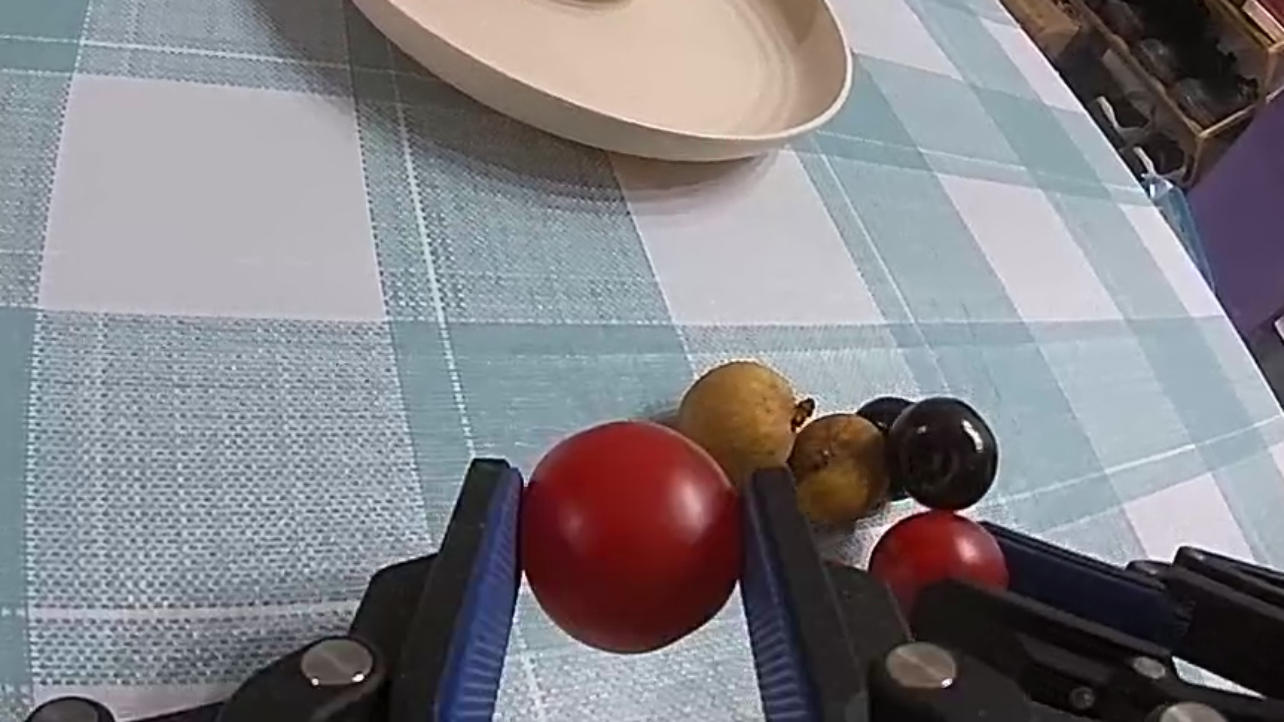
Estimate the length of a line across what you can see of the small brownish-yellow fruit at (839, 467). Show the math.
Physical size ≈ 2.5 cm
Opposite edges: (827, 415), (853, 521)
Size in pixels = √((853 - 827)² + (521 - 415)²) = 109 px
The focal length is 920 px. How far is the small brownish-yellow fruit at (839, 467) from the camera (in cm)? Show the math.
Distance from the camera = focal length × physical size / size in pixels = 920 × 2.5 / 109 = 21.1 cm
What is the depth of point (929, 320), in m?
0.283
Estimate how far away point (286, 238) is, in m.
0.197
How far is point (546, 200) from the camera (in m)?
0.241
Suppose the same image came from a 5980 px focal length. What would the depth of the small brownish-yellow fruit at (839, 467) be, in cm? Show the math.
Distance from the camera = focal length × physical size / size in pixels = 5980 × 2.5 / 109 = 137.2 cm
